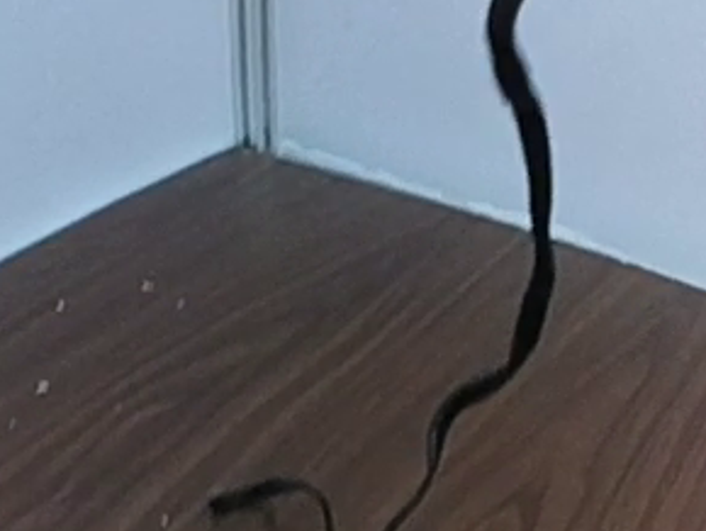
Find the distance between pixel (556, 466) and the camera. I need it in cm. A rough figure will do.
38 centimeters.
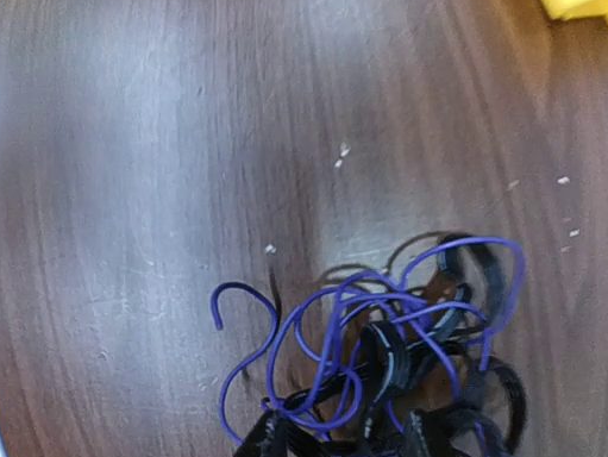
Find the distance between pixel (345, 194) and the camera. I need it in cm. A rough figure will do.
14 centimeters.
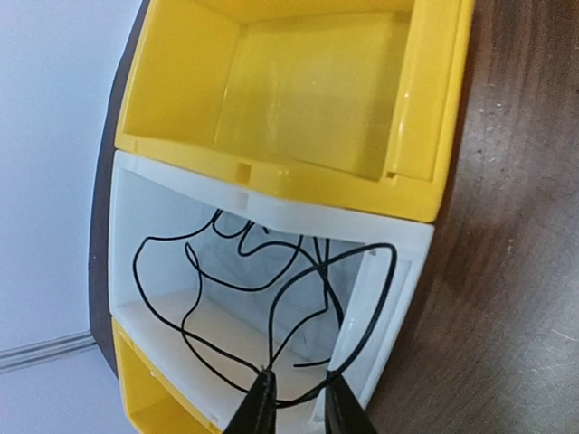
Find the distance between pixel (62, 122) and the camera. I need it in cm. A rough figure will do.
34 centimeters.
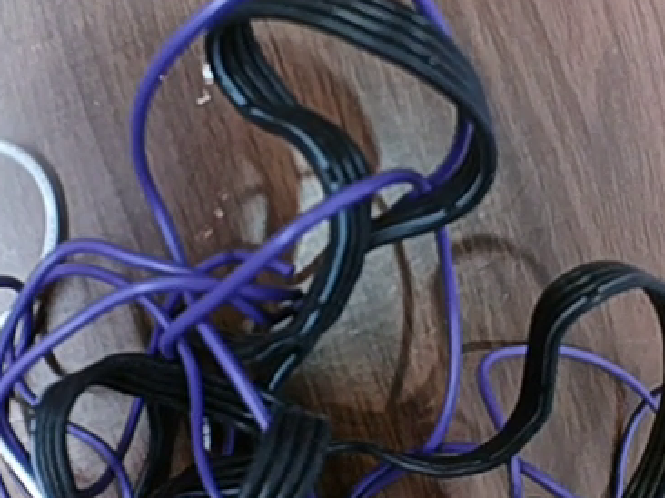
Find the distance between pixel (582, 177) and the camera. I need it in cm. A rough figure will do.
11 centimeters.
